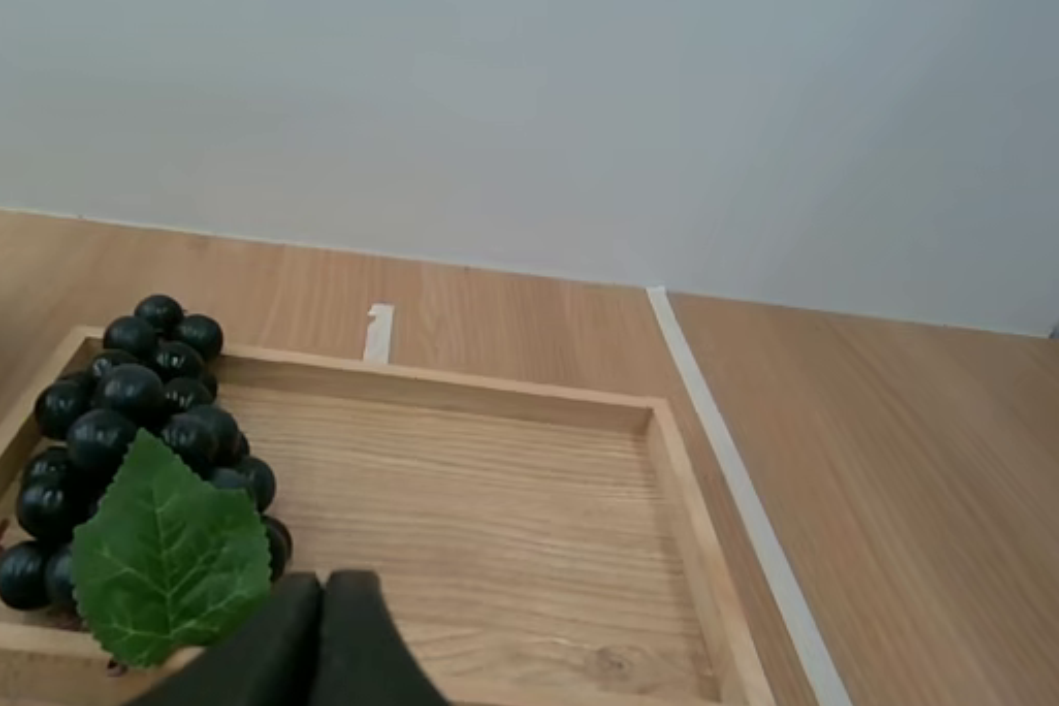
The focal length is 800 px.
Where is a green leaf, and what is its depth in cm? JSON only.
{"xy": [174, 556], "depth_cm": 21.9}
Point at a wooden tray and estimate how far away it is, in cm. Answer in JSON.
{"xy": [477, 504], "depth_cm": 30.8}
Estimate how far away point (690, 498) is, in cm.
30.1
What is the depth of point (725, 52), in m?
0.416
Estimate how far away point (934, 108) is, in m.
0.430
